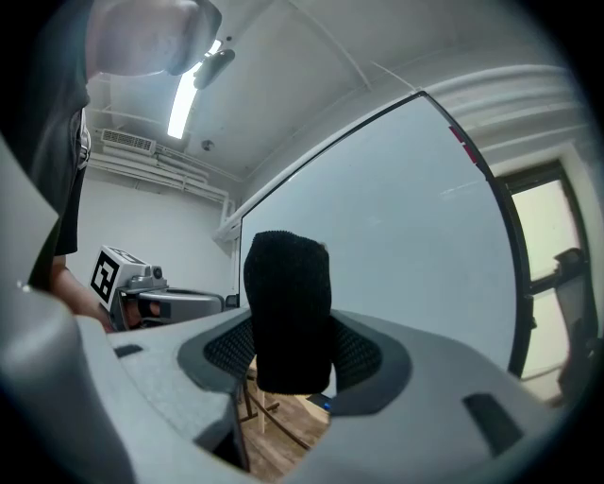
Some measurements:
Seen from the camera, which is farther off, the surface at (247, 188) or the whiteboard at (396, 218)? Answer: the surface at (247, 188)
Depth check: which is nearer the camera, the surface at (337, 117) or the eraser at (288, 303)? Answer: the eraser at (288, 303)
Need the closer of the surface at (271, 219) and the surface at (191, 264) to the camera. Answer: the surface at (271, 219)
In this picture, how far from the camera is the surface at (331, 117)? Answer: 142.6 cm
